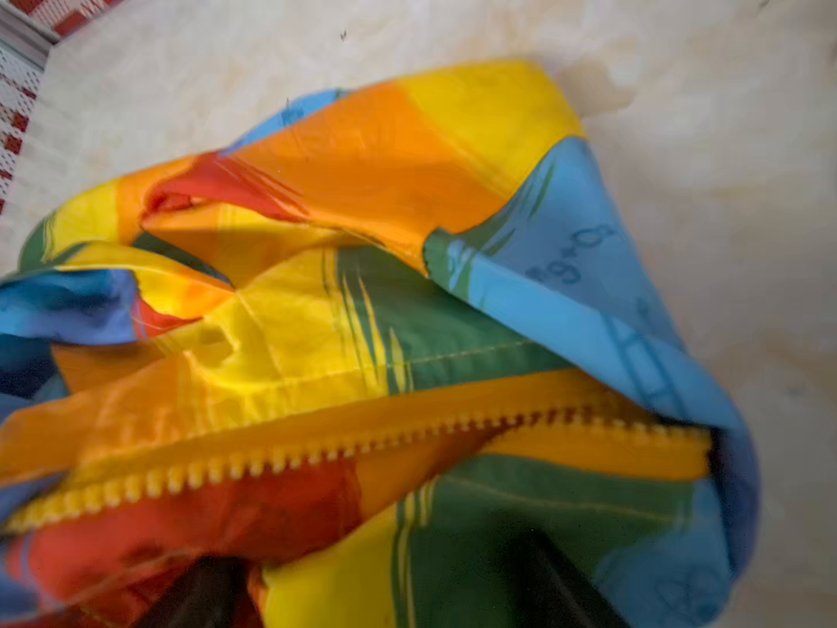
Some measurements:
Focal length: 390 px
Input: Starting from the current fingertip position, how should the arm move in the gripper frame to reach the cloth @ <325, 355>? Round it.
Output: left 1 cm, up 4 cm, forward 2 cm
